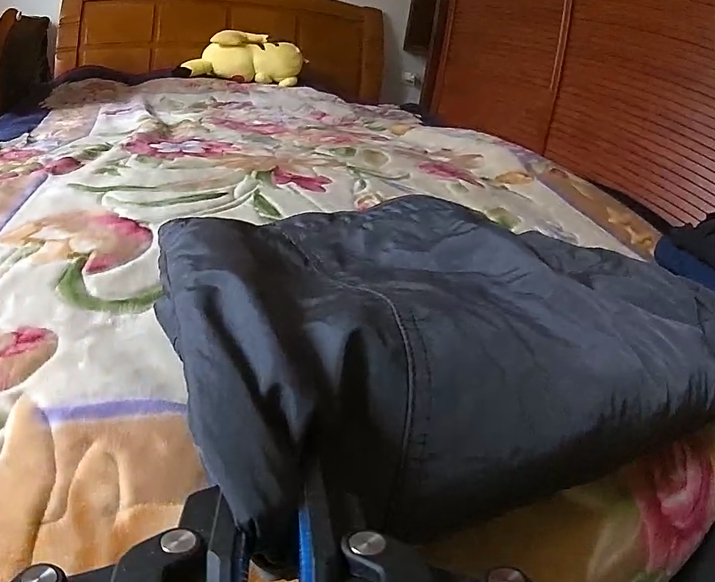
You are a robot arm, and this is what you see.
<question>Can you measure the point at (201,377) to the point at (358,520)?
Options: 2 inches | 9 inches | 4 inches</question>
<answer>2 inches</answer>
<question>Please tell me the depth of the point at (234,472) as seen from the camera.
Options: 7 inches | 3 inches</question>
<answer>3 inches</answer>
<question>How much extra distance from the camera does the point at (18,341) have compared with the point at (358,520)?
Options: 5 inches | 3 inches</question>
<answer>5 inches</answer>
<question>Is the point at (288,187) set back farther from the camera than the point at (59,350)?
Options: No | Yes</question>
<answer>Yes</answer>
<question>Estimate depth: the point at (206,427).
Options: 1 inch | 2 inches | 8 inches | 4 inches</question>
<answer>4 inches</answer>
